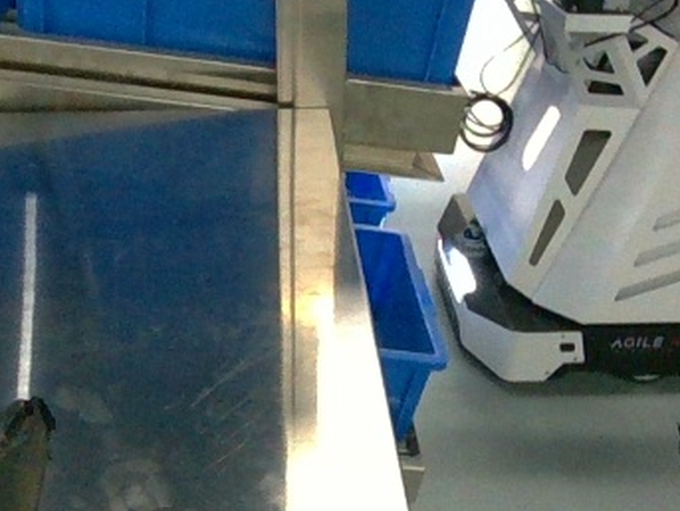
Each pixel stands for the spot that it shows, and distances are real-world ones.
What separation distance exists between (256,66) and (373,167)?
172 millimetres

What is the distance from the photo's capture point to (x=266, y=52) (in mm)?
809

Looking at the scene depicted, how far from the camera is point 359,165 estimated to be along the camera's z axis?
34.18 inches

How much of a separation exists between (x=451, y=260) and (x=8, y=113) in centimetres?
117.2

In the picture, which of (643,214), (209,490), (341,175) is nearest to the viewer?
(209,490)

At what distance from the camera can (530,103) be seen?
5.277 ft

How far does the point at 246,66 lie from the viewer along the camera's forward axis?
0.78m

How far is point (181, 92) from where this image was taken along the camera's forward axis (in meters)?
0.77

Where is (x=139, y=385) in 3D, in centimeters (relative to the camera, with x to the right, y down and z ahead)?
(-10.6, 6.9, 41.2)

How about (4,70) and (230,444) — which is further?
(4,70)

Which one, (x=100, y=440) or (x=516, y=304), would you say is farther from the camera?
(x=516, y=304)

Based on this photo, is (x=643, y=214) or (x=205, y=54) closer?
(x=205, y=54)

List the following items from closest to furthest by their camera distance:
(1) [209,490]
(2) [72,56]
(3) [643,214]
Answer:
(1) [209,490], (2) [72,56], (3) [643,214]

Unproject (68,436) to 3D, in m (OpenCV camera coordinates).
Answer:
(-0.133, 0.089, 0.378)

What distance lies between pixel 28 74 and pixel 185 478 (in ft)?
1.74

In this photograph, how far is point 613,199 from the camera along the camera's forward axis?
1.48m

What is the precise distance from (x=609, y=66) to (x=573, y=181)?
218 mm

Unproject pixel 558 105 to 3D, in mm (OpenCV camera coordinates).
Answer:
(403, -280, 1496)

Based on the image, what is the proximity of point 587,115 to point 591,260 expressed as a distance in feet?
0.89

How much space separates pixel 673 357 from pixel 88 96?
4.209 ft

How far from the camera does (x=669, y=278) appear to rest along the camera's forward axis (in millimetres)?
1512

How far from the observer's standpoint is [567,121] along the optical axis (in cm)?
146.1

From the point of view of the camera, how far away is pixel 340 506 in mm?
351
